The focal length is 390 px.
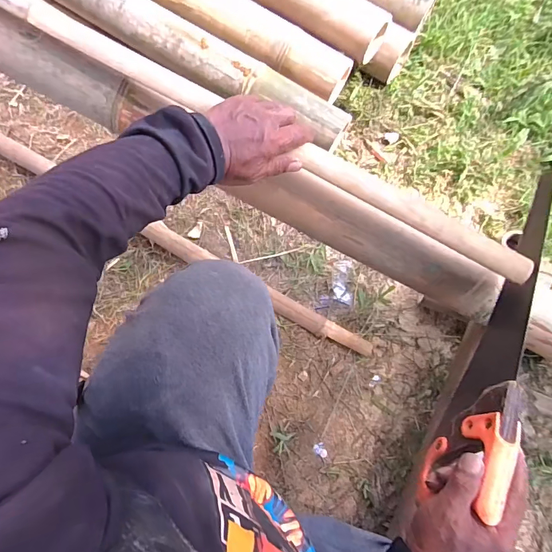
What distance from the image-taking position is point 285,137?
0.449 metres

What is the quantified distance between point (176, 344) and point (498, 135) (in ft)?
2.703

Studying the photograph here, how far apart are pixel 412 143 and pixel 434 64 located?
18.8 centimetres

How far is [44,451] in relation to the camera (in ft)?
0.456

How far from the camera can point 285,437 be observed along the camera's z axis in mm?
685

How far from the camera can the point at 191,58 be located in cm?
71.3

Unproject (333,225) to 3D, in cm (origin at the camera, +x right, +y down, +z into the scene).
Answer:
(7.5, -6.5, 54.3)

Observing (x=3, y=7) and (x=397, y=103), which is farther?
(x=397, y=103)

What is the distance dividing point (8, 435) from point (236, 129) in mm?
375

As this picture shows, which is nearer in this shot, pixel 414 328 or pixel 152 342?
pixel 152 342

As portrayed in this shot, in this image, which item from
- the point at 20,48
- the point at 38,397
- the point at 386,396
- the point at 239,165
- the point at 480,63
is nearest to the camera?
the point at 38,397

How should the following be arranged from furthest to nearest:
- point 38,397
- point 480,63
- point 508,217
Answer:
point 480,63 > point 508,217 > point 38,397

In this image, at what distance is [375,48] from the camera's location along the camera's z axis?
2.600 ft

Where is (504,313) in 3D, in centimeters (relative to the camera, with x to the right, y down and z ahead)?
(27.3, 4.8, 49.4)

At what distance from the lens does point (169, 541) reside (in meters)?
0.173

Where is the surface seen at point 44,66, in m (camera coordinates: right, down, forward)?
(-0.307, -0.274, 0.509)

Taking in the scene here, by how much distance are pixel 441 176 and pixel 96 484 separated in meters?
0.845

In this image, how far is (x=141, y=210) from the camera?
33.6cm

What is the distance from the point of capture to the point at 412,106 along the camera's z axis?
870mm

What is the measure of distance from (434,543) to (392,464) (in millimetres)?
333

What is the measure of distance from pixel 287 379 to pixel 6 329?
0.590 m

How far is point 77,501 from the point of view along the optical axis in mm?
137

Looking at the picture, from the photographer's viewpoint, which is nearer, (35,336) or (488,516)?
(35,336)
